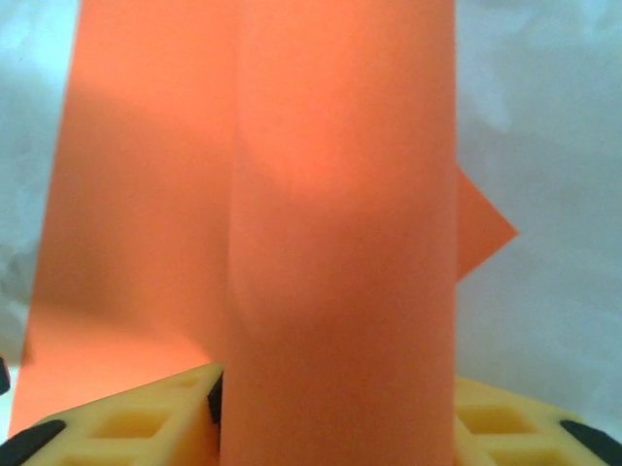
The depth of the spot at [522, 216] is 9 centimetres.
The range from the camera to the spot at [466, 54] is 8 centimetres.
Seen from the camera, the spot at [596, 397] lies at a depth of 9 centimetres.
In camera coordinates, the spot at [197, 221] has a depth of 11 centimetres.
